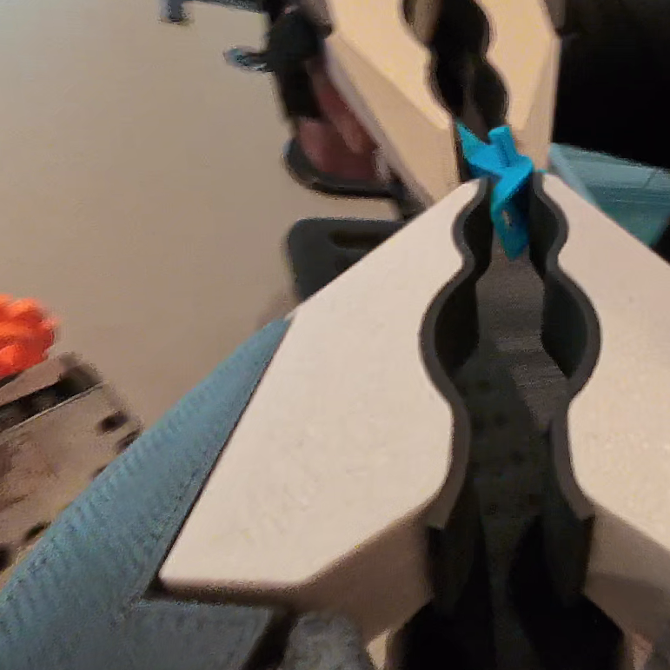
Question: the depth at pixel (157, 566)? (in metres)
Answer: 0.074

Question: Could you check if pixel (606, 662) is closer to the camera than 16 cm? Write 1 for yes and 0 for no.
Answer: 0

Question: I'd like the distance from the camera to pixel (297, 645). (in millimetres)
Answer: 64

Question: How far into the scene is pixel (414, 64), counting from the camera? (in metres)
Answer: 0.178

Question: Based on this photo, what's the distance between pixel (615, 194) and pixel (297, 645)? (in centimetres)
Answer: 180.8

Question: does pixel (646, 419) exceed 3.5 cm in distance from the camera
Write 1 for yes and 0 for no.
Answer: 1

